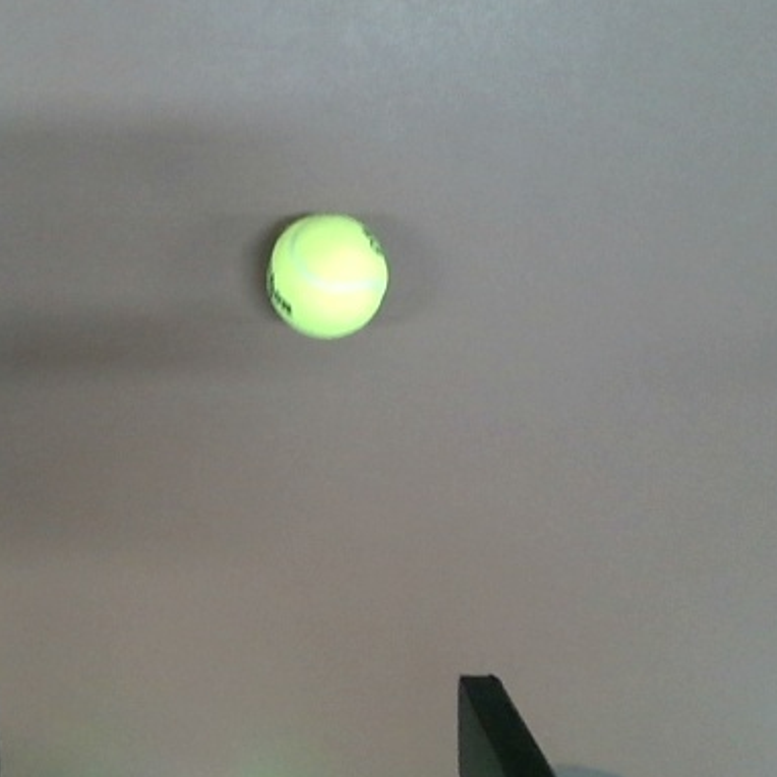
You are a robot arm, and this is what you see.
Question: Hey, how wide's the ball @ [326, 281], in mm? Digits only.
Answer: 66

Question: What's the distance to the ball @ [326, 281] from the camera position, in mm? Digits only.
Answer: 427

